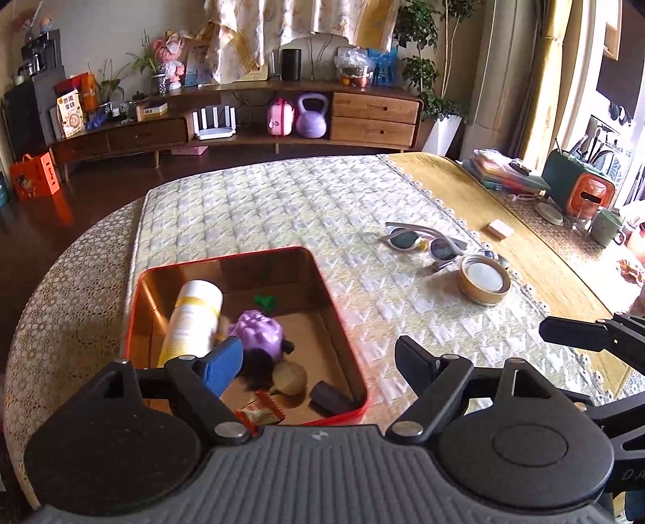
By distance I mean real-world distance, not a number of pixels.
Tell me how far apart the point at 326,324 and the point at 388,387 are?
0.086 meters

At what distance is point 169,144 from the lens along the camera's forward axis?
5.052 feet

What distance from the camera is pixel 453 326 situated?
31.8 centimetres

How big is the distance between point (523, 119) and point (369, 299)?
67.84 inches

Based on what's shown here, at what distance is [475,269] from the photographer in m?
0.365

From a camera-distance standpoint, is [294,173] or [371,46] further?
[371,46]

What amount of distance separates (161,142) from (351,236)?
163.7 centimetres

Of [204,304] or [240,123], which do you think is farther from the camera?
[240,123]

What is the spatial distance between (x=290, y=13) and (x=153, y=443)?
189.5cm

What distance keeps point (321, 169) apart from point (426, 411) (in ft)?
1.872

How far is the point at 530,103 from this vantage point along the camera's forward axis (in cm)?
118.6

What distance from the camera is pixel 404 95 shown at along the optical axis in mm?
1499

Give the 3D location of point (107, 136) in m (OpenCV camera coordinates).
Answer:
(-1.329, -0.831, 1.413)

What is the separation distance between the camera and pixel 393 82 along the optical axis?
1635 mm

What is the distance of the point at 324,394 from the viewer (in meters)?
0.238

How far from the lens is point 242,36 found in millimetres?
1315

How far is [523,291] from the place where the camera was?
1.191ft

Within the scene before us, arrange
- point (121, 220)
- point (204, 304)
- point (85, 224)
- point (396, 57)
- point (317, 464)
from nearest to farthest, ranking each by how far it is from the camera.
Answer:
point (317, 464)
point (204, 304)
point (121, 220)
point (85, 224)
point (396, 57)

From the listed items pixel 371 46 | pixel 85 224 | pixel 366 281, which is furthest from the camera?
pixel 371 46

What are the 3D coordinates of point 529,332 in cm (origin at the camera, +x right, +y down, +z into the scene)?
(26.8, 8.1, 31.0)

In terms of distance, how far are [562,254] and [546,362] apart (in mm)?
300

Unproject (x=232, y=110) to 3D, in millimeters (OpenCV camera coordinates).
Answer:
(-519, -949, 1583)
